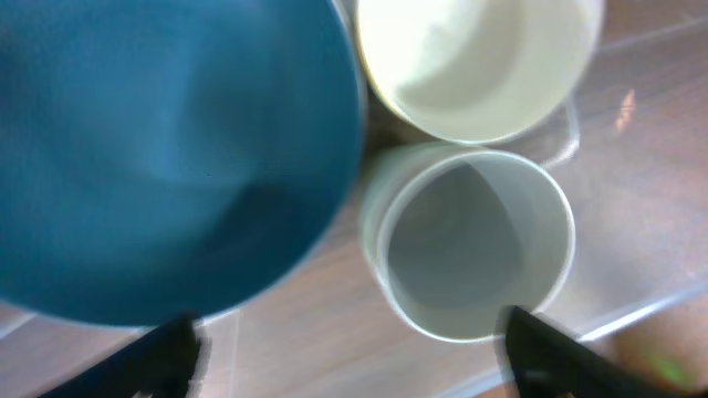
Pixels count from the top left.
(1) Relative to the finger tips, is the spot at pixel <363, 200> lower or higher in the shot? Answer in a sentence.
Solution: The spot at pixel <363, 200> is higher in the shot.
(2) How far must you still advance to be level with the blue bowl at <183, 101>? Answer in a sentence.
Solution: In the gripper's forward direction, the gap from the tips to the blue bowl at <183, 101> measures 13.5cm.
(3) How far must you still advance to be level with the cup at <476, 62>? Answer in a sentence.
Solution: In the gripper's forward direction, the gap from the tips to the cup at <476, 62> measures 16.0cm.
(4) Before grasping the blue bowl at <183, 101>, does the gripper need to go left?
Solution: Yes
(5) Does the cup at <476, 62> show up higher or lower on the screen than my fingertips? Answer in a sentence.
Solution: The cup at <476, 62> is higher in the camera image.
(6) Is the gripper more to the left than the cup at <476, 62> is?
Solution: Yes
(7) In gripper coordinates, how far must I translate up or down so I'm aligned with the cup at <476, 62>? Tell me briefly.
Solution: Move the gripper 5.2cm up.
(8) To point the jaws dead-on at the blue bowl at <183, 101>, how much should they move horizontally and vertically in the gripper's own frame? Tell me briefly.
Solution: Go 9.7cm left and 3.3cm up.
